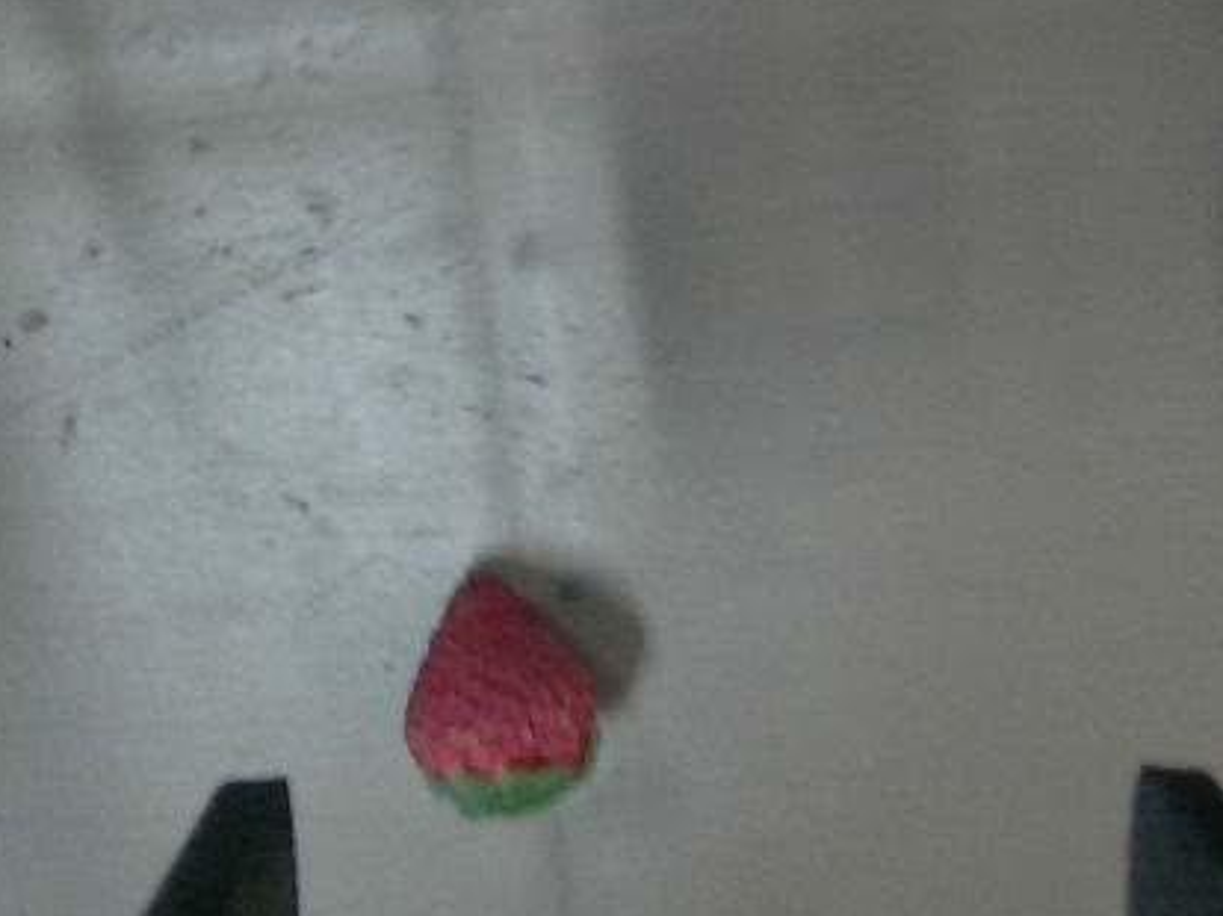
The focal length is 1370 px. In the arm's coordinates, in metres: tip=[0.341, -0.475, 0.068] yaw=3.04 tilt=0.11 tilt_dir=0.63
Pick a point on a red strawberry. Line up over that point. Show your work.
Red strawberry: at (500, 710)
Where the gripper would land: (709, 605)
Gap right in the picture ≈ -0.032 m
Gap up in the picture ≈ -0.010 m
Picture right, in the arm's axes = (cos(yaw), sin(yaw)) = (cos(3.04), sin(3.04)) = (-0.995, 0.101)
Picture up, in the arm's axes = (-sin(yaw), cos(yaw)) = (-0.101, -0.995)
Move = gap right * picture right + gap up * picture up = -0.032 * (-0.995, 0.101) + (-0.010) * (-0.101, -0.995) = (0.033, 0.007) m
New position = tip + move = (0.341, -0.475) + (0.033, 0.007) = (0.374, -0.468) m
Distance to move = sqrt(0.033^2 + 0.007^2) = 0.034 m
Lined up before the move (within 0.02 m)? 0.034 >= 0.02, so no
